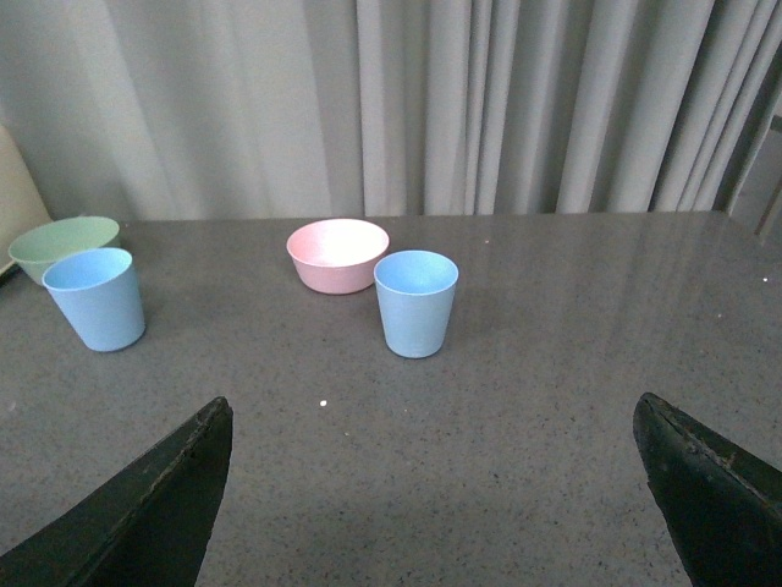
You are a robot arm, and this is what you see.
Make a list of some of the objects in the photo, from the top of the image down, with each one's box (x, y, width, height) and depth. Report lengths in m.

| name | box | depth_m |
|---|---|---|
| gray curtain | [0, 0, 782, 220] | 0.642 |
| green bowl | [9, 216, 111, 69] | 0.606 |
| pink bowl | [287, 219, 102, 76] | 0.629 |
| blue cup | [42, 248, 103, 104] | 0.429 |
| blue cup | [374, 251, 84, 107] | 0.482 |

